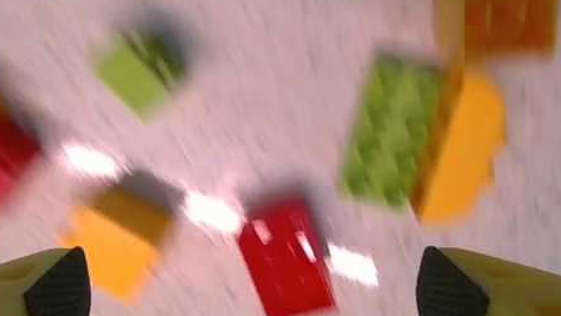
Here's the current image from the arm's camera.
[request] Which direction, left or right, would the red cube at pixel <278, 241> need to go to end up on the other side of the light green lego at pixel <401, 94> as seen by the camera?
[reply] right
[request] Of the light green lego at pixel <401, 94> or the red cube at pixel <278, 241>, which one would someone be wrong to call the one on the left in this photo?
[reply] the light green lego
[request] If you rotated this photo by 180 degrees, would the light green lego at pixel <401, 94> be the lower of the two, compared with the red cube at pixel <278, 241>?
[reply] yes
